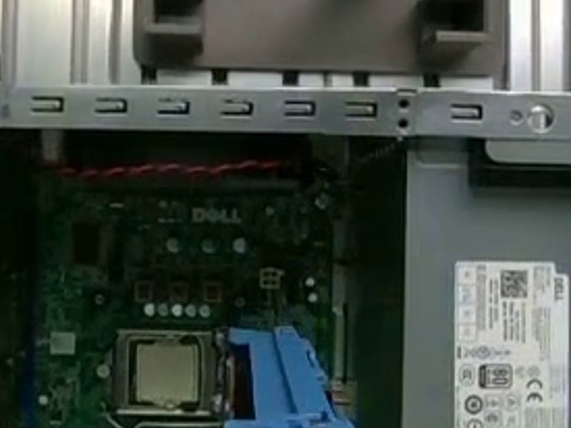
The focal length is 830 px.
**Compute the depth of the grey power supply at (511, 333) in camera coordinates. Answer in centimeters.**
31 cm

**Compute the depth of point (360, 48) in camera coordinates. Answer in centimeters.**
46 cm

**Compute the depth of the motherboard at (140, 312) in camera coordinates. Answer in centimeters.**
44 cm

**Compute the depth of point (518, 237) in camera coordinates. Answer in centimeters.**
31 cm

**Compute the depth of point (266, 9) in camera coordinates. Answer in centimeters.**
45 cm

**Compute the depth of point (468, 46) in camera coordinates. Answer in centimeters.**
43 cm

